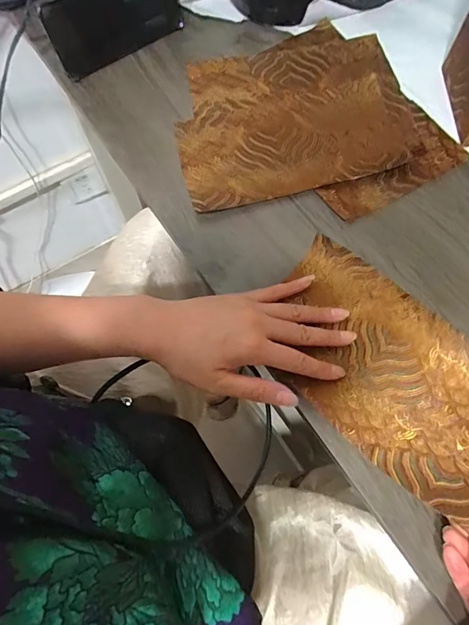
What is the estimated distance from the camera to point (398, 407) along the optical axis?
1.131 ft

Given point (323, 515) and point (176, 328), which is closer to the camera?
point (176, 328)

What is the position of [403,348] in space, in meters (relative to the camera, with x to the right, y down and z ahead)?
(0.149, 0.032, 0.359)

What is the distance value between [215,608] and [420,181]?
421 mm

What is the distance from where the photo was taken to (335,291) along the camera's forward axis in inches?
15.26

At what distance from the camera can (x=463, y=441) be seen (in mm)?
330

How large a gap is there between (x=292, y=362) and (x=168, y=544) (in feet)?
0.522

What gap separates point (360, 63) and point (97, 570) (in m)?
0.561

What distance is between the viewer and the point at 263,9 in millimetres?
511

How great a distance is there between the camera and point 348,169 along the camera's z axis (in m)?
0.429

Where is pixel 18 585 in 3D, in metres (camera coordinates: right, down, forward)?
(-0.097, 0.122, 0.182)

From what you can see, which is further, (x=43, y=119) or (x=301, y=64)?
(x=43, y=119)

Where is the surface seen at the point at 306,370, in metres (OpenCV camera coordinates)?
(0.059, 0.048, 0.335)

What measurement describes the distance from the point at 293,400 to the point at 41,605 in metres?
0.202

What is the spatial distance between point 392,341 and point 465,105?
0.930ft

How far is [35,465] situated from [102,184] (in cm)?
82.8

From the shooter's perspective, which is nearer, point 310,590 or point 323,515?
point 310,590

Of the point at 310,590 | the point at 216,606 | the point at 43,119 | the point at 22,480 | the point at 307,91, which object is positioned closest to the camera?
the point at 22,480

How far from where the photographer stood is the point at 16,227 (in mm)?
929

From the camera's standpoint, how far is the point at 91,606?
0.665 feet

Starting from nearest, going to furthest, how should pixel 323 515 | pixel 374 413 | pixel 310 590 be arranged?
pixel 374 413
pixel 310 590
pixel 323 515

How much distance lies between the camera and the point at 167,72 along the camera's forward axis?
0.502 meters

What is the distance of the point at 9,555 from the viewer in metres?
0.185
